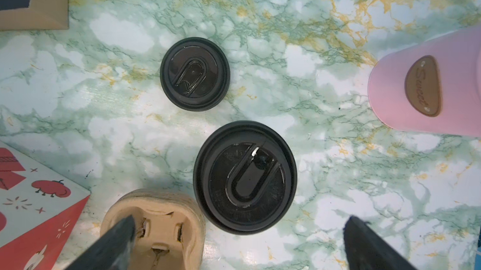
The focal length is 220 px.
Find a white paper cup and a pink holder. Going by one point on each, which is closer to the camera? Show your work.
White paper cup: pixel (244, 176), depth: about 17.1 cm
Pink holder: pixel (447, 86), depth: about 20.1 cm
Compare the depths: 17.1 < 20.1
Closer to the camera: white paper cup
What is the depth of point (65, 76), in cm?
28.0
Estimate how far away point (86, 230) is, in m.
0.276
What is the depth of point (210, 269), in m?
0.286
